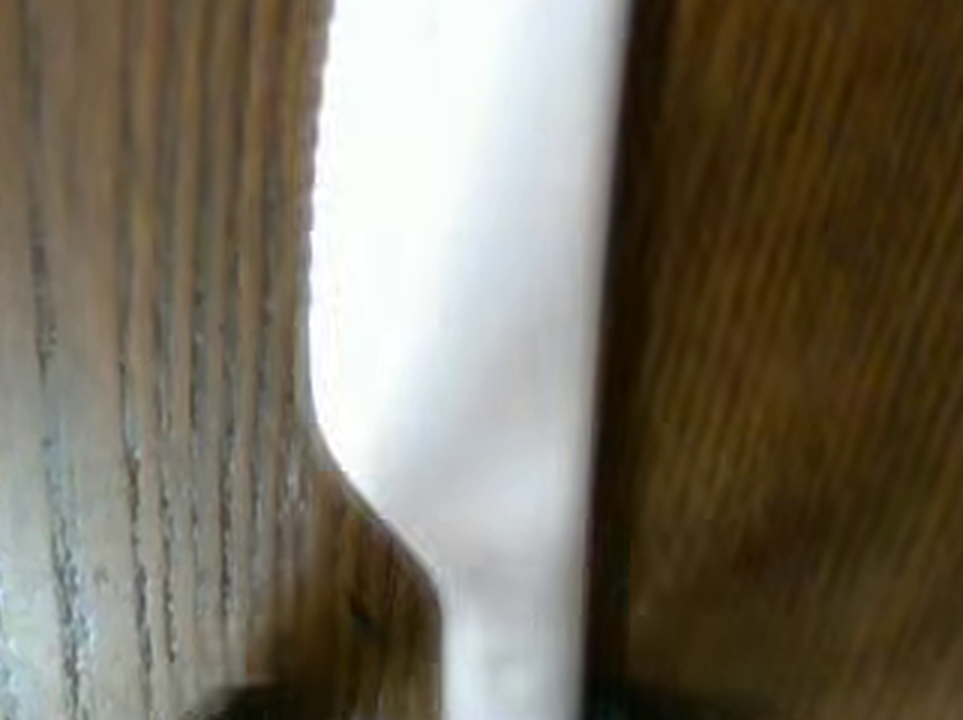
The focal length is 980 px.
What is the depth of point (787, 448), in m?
0.082
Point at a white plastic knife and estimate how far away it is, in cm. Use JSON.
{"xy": [469, 118], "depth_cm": 6.9}
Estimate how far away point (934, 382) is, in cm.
7.9
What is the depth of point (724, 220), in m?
0.074
